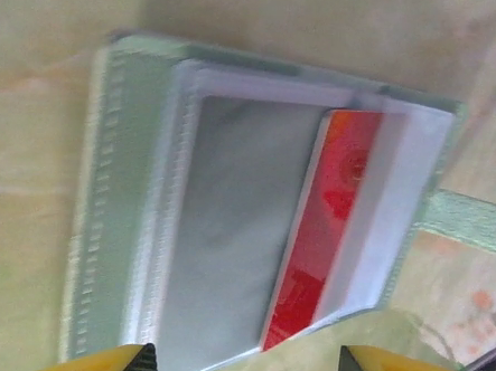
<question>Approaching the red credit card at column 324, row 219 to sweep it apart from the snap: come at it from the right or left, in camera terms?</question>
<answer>right</answer>
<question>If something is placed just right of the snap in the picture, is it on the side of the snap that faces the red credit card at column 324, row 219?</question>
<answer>no</answer>
